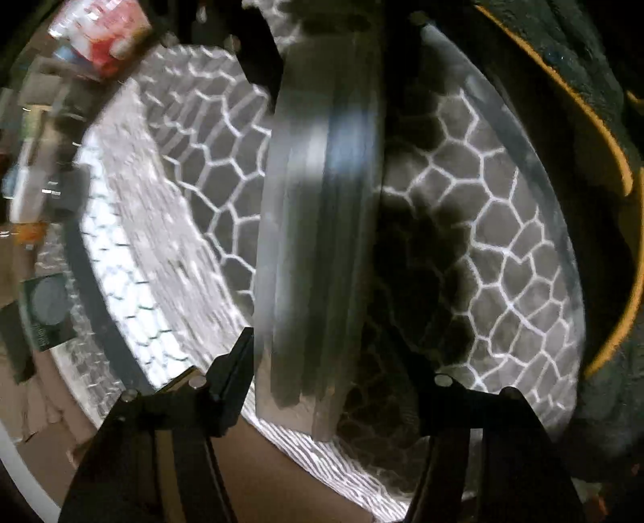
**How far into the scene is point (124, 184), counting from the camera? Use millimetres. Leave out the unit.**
179

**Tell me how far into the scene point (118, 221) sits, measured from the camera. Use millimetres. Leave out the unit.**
188

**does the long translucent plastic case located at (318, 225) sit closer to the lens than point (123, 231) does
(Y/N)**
Y

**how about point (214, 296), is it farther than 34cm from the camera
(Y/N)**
N

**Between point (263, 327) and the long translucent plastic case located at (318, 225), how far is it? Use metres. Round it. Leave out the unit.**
0.05

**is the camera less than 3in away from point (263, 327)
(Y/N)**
N

